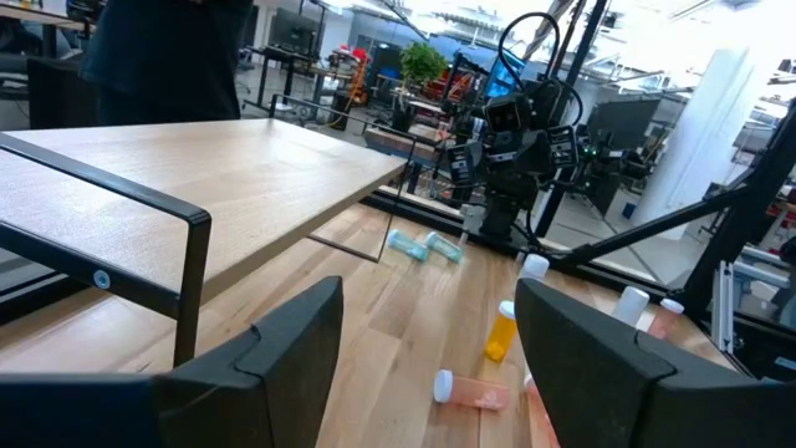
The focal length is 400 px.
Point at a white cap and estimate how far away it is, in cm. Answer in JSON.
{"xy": [443, 381], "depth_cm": 34.3}
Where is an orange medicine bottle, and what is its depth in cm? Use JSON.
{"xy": [504, 327], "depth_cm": 41.4}
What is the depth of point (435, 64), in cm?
194.6
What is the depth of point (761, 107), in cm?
365.9
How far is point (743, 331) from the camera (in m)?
0.681
